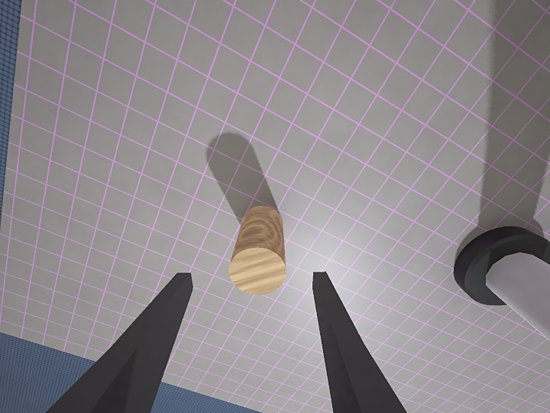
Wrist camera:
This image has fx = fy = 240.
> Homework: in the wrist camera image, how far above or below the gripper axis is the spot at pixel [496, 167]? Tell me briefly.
Estimate: 1.3 cm up.
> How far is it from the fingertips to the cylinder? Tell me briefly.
7.4 cm in a straight line.
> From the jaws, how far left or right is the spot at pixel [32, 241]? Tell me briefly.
24.7 cm left.
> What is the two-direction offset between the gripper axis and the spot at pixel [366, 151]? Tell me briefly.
About 9.3 cm right and 2.8 cm up.
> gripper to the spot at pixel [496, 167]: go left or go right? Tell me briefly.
Hmm, right.
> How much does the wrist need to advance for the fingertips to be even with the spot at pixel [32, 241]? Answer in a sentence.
That'd be 14.6 cm.
